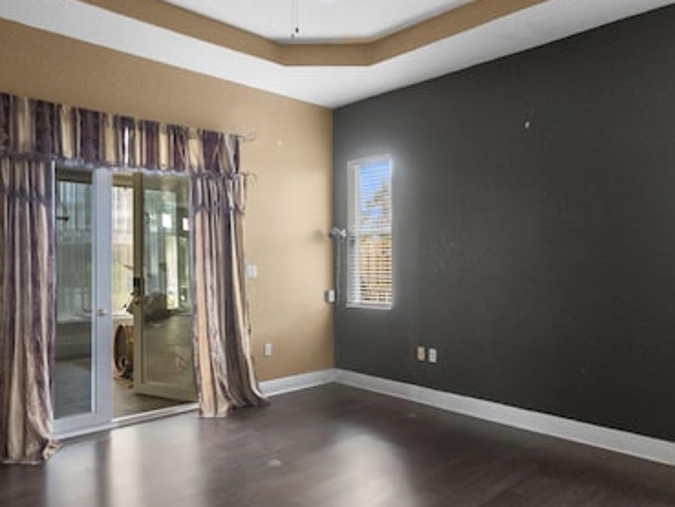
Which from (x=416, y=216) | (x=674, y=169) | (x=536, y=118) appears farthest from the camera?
(x=416, y=216)

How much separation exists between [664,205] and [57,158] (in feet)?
14.1

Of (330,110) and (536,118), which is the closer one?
(536,118)

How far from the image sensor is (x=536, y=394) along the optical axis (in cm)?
406

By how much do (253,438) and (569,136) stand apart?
3.36 m

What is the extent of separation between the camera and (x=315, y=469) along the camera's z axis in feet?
10.9

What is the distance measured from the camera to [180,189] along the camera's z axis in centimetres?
500

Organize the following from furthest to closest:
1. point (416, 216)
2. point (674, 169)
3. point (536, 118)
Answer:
point (416, 216), point (536, 118), point (674, 169)

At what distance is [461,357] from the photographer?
461 cm

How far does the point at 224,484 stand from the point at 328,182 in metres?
3.62

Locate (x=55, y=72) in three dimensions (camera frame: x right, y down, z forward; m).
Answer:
(-2.09, -1.33, 4.01)

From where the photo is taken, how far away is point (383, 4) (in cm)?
393

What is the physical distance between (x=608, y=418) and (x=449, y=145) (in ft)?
8.65

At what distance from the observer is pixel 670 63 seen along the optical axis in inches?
137

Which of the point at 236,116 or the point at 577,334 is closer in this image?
the point at 577,334

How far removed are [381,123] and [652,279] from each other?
9.78 ft

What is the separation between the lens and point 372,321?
17.9ft

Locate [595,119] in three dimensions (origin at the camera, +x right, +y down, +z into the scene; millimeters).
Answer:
(1900, -969, 3845)

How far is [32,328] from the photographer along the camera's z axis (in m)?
3.68

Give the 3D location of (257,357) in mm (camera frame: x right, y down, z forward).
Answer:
(-806, 1066, 5198)

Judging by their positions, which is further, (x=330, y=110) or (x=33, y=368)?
(x=330, y=110)

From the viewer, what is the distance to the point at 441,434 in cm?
397

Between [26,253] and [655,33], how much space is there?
4.60m
